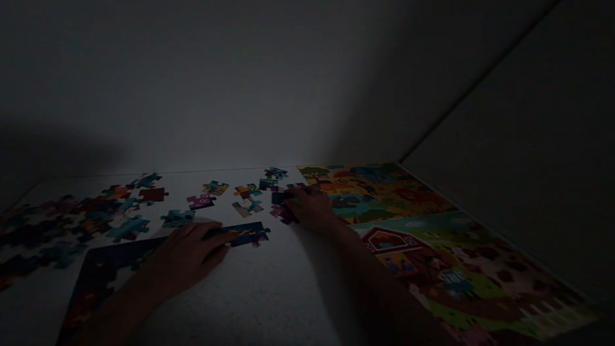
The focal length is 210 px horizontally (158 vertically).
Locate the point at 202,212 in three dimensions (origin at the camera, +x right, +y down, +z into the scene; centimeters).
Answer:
(-19.8, 10.0, 35.8)

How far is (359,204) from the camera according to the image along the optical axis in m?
0.489

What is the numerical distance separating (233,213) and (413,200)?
423 millimetres

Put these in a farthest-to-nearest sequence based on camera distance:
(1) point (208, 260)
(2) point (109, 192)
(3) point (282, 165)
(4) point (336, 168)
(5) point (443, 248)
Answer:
(4) point (336, 168) > (3) point (282, 165) > (5) point (443, 248) > (2) point (109, 192) > (1) point (208, 260)

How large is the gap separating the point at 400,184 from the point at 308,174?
9.61 inches

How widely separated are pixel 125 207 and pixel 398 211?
555mm

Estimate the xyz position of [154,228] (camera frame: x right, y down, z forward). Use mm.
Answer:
(-259, 127, 304)

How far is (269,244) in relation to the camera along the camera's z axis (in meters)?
0.343

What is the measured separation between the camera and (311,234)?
0.357 m

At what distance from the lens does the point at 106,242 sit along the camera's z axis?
0.858 ft

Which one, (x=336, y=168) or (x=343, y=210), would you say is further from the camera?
(x=336, y=168)

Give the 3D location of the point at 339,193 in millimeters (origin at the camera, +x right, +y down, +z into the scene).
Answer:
(67, 62, 504)

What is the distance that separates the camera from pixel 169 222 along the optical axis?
12.62 inches

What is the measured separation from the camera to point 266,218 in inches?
15.21

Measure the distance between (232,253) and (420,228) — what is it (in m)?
0.373

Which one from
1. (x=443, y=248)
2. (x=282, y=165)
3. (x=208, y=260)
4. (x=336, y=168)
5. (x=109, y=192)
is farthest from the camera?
(x=336, y=168)

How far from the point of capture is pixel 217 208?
1.233 ft

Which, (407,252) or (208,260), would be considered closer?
(208,260)

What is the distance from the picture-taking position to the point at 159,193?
14.38 inches

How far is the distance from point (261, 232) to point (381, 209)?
0.274 meters

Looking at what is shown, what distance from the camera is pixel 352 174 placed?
597mm

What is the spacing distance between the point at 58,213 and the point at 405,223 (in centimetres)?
66.0

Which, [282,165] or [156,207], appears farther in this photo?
[282,165]
